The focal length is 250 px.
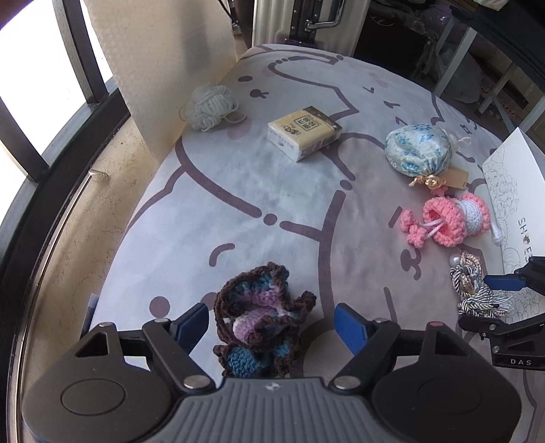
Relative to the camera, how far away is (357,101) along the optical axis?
1.127ft

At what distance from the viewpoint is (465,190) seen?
0.894 ft

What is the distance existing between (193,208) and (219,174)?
4.9 centimetres

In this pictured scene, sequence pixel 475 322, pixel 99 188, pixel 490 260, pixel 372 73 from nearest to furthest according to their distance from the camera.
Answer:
pixel 475 322 → pixel 490 260 → pixel 99 188 → pixel 372 73

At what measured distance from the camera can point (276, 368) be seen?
0.15 m

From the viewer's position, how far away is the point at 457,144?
0.27m

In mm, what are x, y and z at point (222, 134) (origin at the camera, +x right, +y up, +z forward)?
(-61, 142, 291)

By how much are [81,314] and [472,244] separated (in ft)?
1.67

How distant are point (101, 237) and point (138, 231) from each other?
102 mm

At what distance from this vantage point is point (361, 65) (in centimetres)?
38.6

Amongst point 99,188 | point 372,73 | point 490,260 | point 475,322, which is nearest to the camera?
point 475,322

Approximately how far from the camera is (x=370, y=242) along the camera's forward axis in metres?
0.24

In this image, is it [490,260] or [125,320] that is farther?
[490,260]

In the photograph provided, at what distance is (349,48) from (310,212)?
0.44 m

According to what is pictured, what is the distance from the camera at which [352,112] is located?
32.7 cm

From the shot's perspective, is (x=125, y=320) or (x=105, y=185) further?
(x=105, y=185)

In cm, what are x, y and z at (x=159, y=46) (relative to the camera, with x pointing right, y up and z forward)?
(-13.6, 24.6, 21.3)

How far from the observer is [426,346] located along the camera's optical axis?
7.2 cm

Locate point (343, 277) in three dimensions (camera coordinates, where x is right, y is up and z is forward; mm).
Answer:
(67, -27, 228)

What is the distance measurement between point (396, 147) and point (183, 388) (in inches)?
12.52

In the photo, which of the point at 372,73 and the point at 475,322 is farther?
the point at 372,73

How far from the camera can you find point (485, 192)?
30.7cm

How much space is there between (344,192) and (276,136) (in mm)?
99
